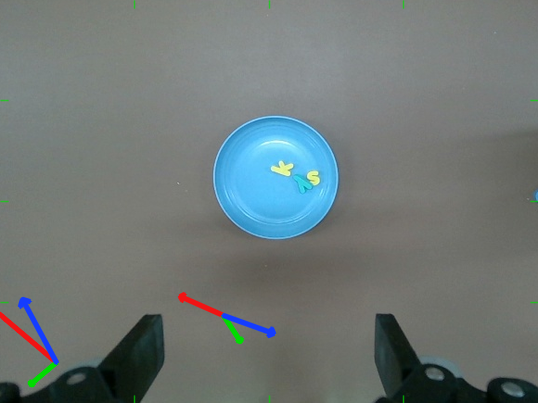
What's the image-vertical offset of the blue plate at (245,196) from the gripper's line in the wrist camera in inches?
up by 0.3 in

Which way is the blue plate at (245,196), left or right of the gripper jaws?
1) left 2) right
1

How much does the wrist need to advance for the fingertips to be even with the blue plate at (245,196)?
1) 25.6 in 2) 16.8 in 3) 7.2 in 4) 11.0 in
2

